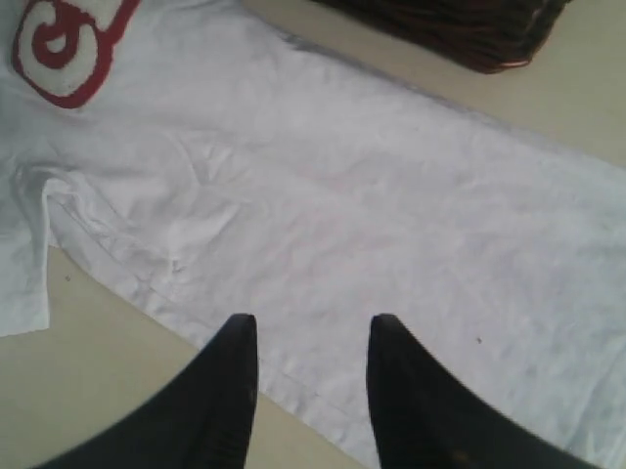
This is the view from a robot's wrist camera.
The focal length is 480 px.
To point the jaws dead-on at the wicker basket near <492, 36>, how much should they move horizontally and vertically in the gripper's frame? No need to be exact.
Right by 0.12 m; up by 0.07 m
How far forward, along the gripper's axis, is the wicker basket near <492, 36> from the tips of the jaws? No need to be exact.
0.23 m
